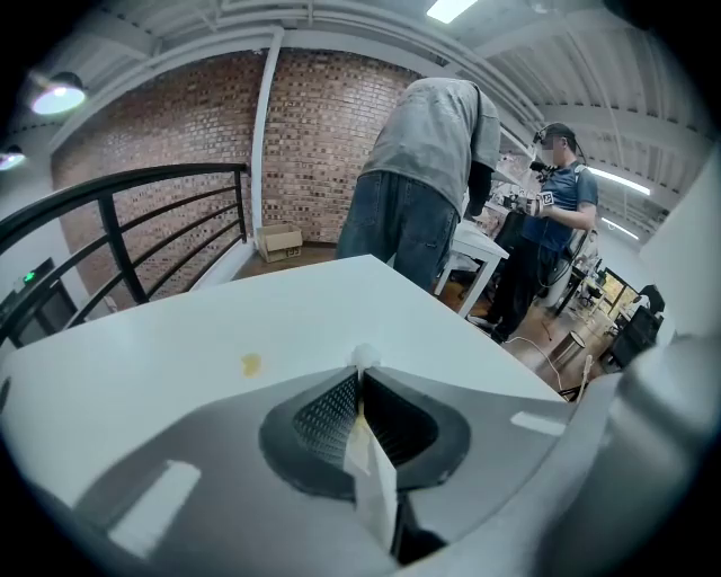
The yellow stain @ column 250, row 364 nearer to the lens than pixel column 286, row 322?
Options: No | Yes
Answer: Yes
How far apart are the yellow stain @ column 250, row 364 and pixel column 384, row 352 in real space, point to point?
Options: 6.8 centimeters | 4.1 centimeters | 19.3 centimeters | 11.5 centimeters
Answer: 11.5 centimeters
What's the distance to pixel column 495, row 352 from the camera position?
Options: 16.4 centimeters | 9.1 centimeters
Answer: 16.4 centimeters
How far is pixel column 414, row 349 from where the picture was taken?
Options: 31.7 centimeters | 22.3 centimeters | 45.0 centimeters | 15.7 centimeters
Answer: 15.7 centimeters
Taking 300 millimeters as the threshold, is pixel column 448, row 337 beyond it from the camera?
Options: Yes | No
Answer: No
